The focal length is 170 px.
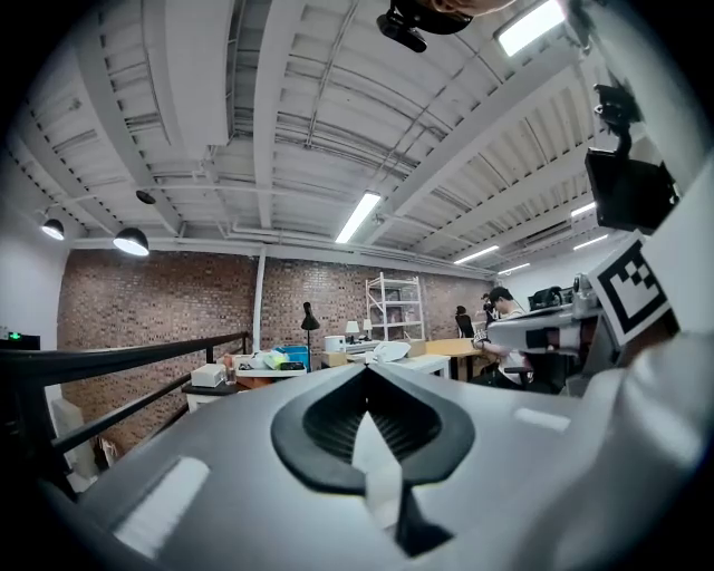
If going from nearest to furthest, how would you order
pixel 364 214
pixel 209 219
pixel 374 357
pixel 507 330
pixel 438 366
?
1. pixel 507 330
2. pixel 438 366
3. pixel 374 357
4. pixel 364 214
5. pixel 209 219

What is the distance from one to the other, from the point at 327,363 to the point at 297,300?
88.34 inches

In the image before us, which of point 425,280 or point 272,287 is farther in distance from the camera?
point 425,280

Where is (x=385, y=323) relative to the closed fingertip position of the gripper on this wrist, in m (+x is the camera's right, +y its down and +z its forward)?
(0.418, 0.685, 2.828)

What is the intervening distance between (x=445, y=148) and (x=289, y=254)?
3026 mm

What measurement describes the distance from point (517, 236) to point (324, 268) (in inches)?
183.63

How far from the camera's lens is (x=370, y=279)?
380.9cm

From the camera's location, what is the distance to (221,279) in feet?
8.341

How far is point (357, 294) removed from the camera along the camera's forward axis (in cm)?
356.9

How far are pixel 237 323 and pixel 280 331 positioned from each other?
0.780 m

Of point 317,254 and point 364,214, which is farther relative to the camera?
point 317,254

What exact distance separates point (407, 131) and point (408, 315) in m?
3.014

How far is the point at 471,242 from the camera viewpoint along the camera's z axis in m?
3.787

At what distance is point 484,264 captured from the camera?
512.6 cm

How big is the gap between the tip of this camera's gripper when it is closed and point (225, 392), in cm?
103.7

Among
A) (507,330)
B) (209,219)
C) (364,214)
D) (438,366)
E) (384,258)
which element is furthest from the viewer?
(384,258)

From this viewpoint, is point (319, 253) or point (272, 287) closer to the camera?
point (272, 287)

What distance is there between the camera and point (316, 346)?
2.945 m

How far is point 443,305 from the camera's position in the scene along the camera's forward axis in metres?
4.646

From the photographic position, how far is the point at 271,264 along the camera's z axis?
2.985 metres

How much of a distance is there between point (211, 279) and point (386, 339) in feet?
10.971

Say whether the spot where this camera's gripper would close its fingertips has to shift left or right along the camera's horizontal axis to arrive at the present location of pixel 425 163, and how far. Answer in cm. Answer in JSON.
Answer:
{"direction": "right", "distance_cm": 78.1}

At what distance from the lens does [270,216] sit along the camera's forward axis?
2378 mm

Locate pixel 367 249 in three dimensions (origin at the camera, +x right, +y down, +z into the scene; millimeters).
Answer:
(128, -696, 3479)

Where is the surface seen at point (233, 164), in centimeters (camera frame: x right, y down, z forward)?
(-159.0, -147.4, 155.2)

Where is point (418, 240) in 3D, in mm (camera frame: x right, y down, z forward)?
(1423, -1049, 4011)

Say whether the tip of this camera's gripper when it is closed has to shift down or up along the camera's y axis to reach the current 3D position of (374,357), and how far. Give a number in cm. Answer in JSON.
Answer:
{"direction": "down", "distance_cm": 61.5}
